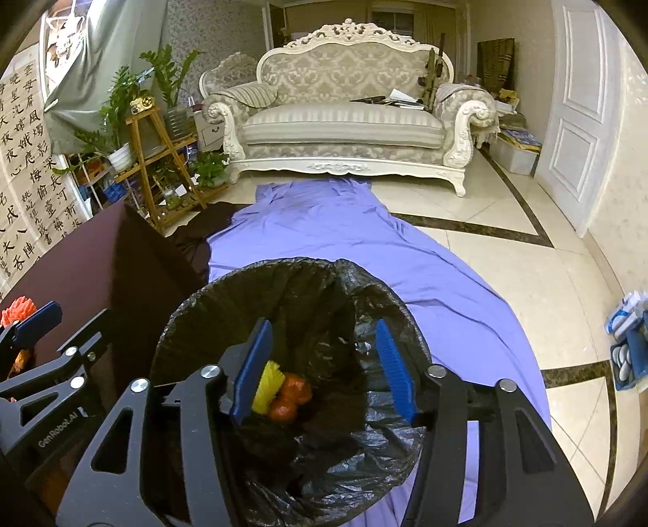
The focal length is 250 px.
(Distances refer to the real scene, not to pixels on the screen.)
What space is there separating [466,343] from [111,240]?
0.956 metres

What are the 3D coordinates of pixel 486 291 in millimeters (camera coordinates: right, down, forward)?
(660, 117, 867)

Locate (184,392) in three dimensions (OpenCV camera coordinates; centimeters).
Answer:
(-4.4, 4.1, 6.2)

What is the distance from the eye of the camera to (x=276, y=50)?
156.9cm

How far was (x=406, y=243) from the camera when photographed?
1103 mm

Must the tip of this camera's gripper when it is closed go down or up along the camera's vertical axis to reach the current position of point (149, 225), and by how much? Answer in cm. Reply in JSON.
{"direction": "up", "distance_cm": 10.6}

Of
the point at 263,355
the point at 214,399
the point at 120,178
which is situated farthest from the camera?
the point at 120,178

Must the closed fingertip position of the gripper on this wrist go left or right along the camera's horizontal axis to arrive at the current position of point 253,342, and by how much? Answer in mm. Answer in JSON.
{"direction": "left", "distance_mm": 30}

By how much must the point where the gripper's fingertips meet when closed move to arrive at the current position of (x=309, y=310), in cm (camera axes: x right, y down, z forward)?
(-2.1, 2.4, 18.2)

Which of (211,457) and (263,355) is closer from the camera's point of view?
(211,457)

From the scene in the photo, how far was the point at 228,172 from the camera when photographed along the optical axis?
1.562 meters

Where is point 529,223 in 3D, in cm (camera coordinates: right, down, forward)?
(129.6, -24.8, 117.6)

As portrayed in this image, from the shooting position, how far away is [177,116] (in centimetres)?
108.9

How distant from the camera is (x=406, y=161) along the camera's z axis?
4.415ft

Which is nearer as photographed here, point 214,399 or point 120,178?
point 214,399

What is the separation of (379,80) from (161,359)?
2.046 metres

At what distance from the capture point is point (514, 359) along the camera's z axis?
636 mm

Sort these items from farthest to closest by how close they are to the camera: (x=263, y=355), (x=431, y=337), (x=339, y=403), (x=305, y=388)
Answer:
(x=431, y=337) → (x=305, y=388) → (x=339, y=403) → (x=263, y=355)

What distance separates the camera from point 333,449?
19.7 cm

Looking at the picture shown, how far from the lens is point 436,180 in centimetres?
152.3

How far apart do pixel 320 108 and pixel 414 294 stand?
1.190m

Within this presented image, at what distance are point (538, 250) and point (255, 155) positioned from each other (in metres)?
1.861

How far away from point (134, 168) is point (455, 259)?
5.623ft

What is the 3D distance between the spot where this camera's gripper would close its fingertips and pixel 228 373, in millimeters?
64

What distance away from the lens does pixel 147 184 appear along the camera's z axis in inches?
43.38

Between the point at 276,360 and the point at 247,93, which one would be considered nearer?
the point at 276,360

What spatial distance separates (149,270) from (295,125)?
130.8cm
